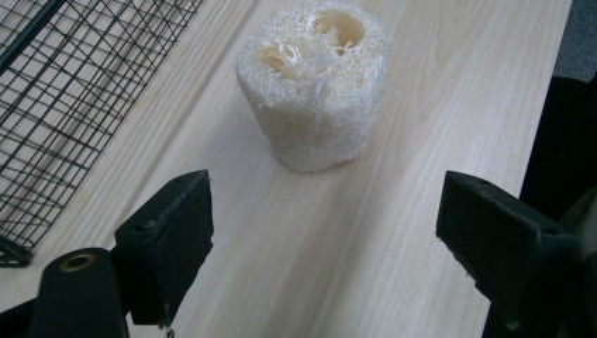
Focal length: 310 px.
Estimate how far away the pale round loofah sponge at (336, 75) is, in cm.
11.8
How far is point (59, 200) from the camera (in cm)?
18.6
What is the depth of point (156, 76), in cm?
21.0
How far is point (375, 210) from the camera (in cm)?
17.9
